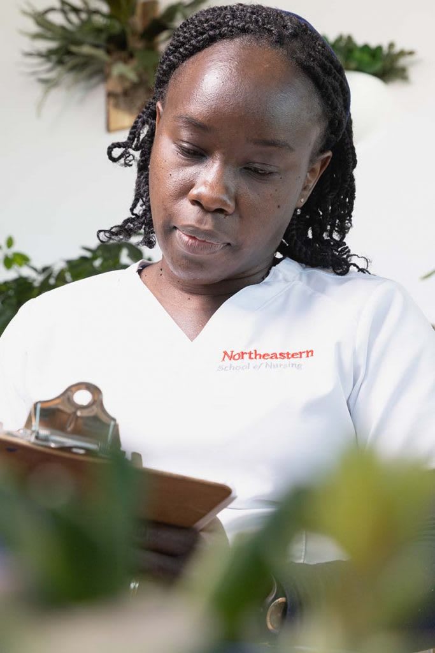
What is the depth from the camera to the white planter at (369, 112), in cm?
241.9
